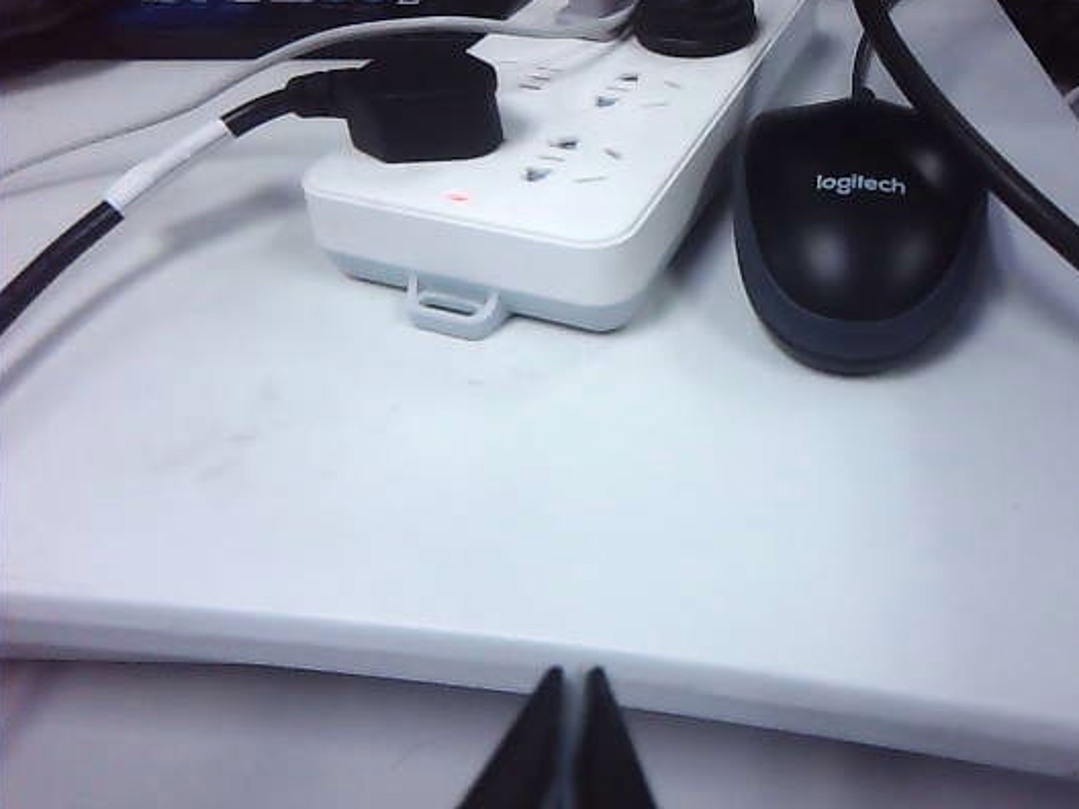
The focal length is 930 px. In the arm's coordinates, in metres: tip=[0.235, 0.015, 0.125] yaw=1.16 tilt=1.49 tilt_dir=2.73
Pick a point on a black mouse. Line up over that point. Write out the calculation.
Black mouse: at (857, 238)
Going straight down, the gripper lands: below the image
Gap right in the image ≈ 0.049 m
Gap up in the image ≈ 0.116 m
Image right, in the arm's axes = (cos(yaw), sin(yaw)) = (cos(1.16), sin(1.16)) = (0.399, 0.917)
Image up, in the arm's axes = (-sin(yaw), cos(yaw)) = (-0.917, 0.399)
Move = gap right · image right + gap up · image up = 0.049 · (0.399, 0.917) + 0.116 · (-0.917, 0.399) = (-0.087, 0.091) m
Goal = tip + move = (0.235, 0.015) + (-0.087, 0.091) = (0.148, 0.106) m
Length of the move = √((-0.087)² + 0.091²) = 0.126 m
Already lined up (within 0.02 m)? 0.126 ≥ 0.02, so no
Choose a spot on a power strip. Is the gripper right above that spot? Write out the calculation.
Power strip: at (577, 158)
Going straight down, the gripper lands: below the image
Gap right in the image ≈ -0.015 m
Gap up in the image ≈ 0.154 m
Image right, in the arm's axes = (cos(yaw), sin(yaw)) = (cos(1.16), sin(1.16)) = (0.399, 0.917)
Image up, in the arm's axes = (-sin(yaw), cos(yaw)) = (-0.917, 0.399)
Move = gap right · image right + gap up · image up = -0.015 · (0.399, 0.917) + 0.154 · (-0.917, 0.399) = (-0.147, 0.048) m
Goal = tip + move = (0.235, 0.015) + (-0.147, 0.048) = (0.088, 0.063) m
Length of the move = √((-0.147)² + 0.048²) = 0.155 m
Lined up (within 0.02 m)? 0.155 ≥ 0.02, so no
